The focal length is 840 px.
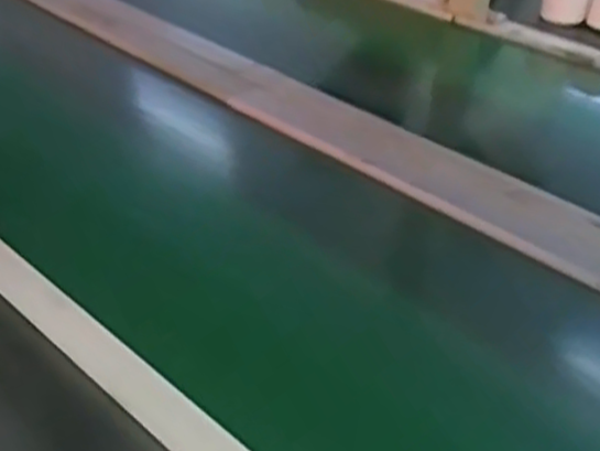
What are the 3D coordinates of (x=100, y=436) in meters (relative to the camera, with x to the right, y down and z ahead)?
(-0.113, 0.119, 0.468)

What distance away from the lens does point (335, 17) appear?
1.519 m

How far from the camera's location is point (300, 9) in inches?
60.12

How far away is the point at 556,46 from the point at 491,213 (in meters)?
0.414

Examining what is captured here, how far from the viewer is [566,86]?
1.177m

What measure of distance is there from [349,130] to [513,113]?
0.489 m

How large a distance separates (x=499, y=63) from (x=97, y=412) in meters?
0.873

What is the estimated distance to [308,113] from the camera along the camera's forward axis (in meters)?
0.863

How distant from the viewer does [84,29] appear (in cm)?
110.3

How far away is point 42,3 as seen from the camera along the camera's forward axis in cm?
113.3

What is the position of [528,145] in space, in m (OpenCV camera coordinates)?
(0.331, -0.118, 1.274)

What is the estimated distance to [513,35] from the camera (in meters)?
1.117

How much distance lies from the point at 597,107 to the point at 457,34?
0.208 m

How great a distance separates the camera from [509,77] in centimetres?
120.5

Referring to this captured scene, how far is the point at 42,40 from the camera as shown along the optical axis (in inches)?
44.45

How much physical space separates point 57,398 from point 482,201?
0.440 metres

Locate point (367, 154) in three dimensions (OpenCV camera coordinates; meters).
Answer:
(0.063, -0.068, 0.823)

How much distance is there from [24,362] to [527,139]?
0.932m
